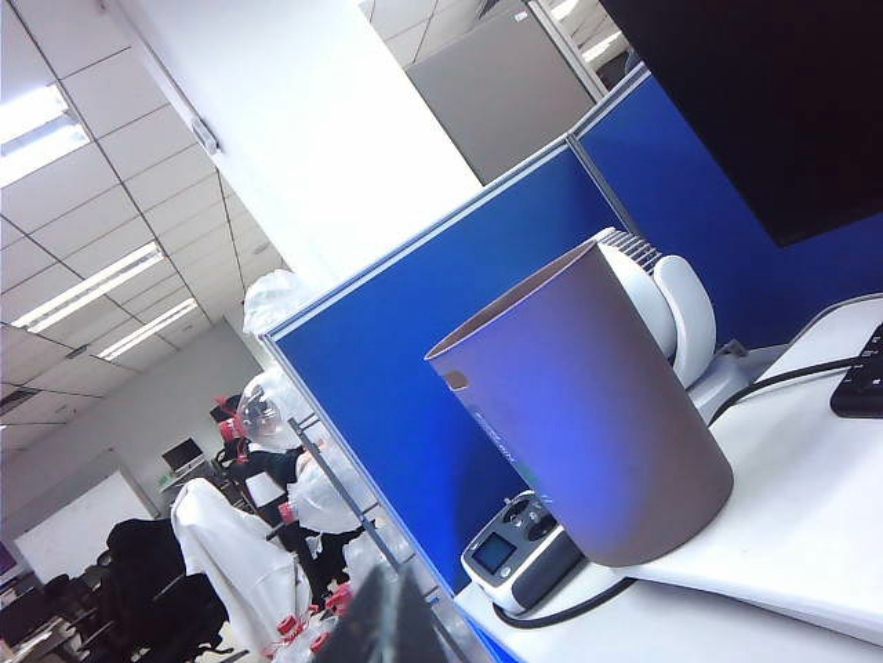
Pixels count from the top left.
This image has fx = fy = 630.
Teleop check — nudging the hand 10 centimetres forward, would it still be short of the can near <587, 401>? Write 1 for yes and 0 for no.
1
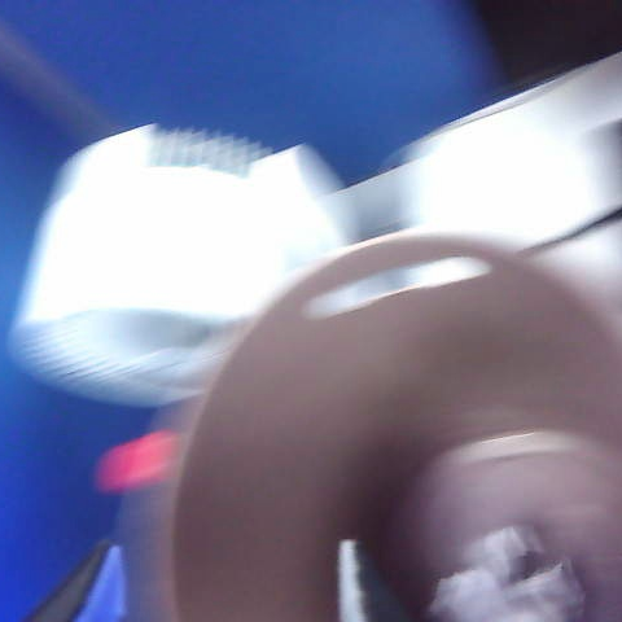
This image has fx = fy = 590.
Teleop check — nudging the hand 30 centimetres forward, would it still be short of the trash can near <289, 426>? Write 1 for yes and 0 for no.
0
